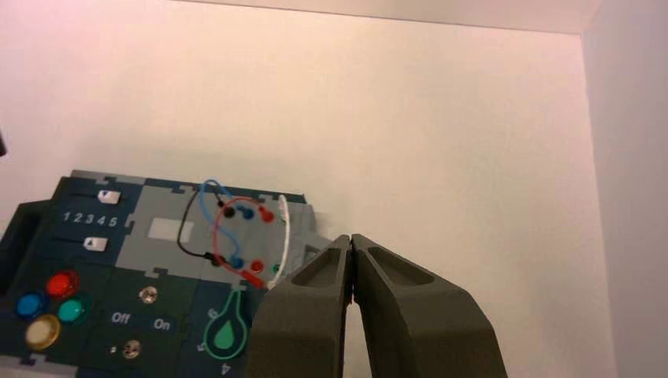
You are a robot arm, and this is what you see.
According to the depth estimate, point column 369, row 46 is 57 cm from the camera.
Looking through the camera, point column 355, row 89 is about 54 cm away.
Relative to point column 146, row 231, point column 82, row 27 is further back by 25 cm.
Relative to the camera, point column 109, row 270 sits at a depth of 37 cm.
